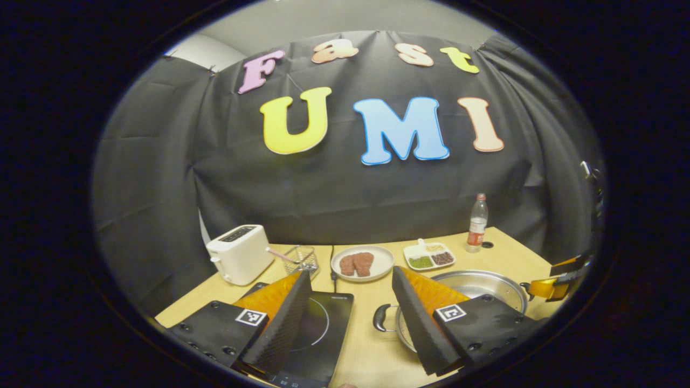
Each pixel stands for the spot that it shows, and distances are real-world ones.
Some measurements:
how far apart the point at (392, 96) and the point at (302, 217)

Roughly 730 millimeters.

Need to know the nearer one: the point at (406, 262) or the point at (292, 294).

The point at (292, 294) is closest.

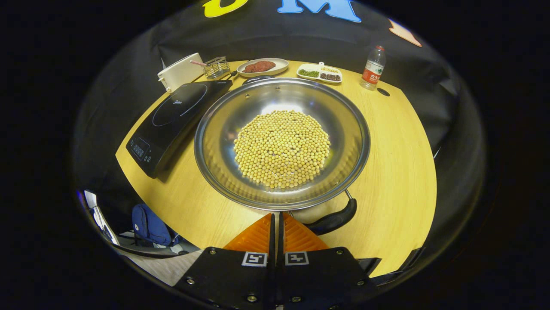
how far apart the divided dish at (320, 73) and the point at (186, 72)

Roughly 578 millimeters.

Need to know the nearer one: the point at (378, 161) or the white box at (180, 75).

The point at (378, 161) is closest.

